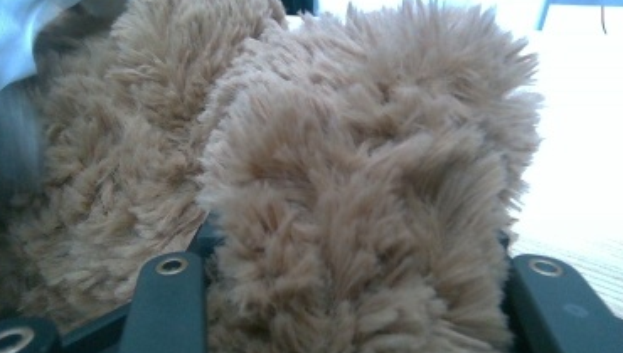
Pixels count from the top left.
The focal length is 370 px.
Point column 265, row 254 has a depth from the camera of 68 mm.
The camera is separated from point column 255, row 227 by 70 mm.
Along the camera's viewing axis, point column 246, row 121 is 75 mm out.
Measured point to point, point column 265, row 254 and point column 367, row 306 are 21 mm apart.
